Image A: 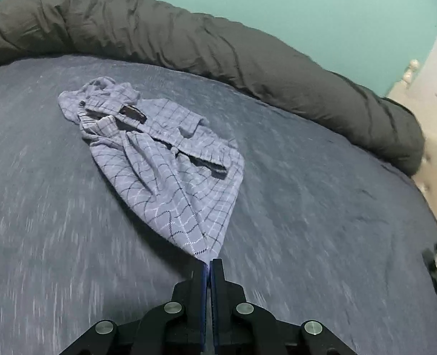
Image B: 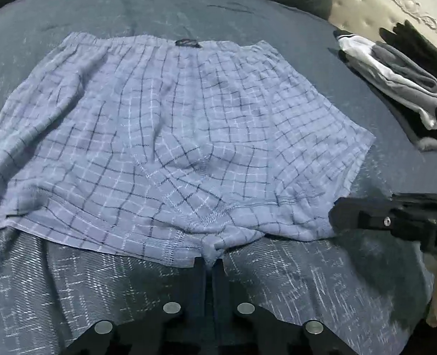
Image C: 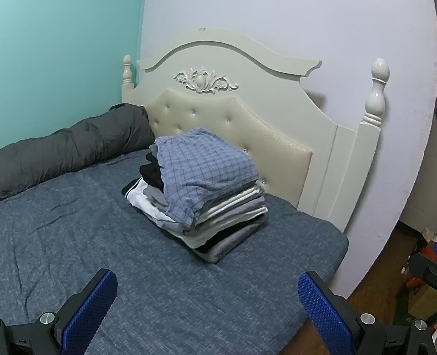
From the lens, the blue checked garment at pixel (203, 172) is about 45.7 cm away.
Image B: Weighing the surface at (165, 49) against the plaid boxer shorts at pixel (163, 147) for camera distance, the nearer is the plaid boxer shorts at pixel (163, 147).
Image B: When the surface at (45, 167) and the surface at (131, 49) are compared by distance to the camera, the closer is the surface at (45, 167).
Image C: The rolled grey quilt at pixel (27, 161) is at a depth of 75.2 cm.
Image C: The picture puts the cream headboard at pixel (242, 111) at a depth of 78.8 cm.
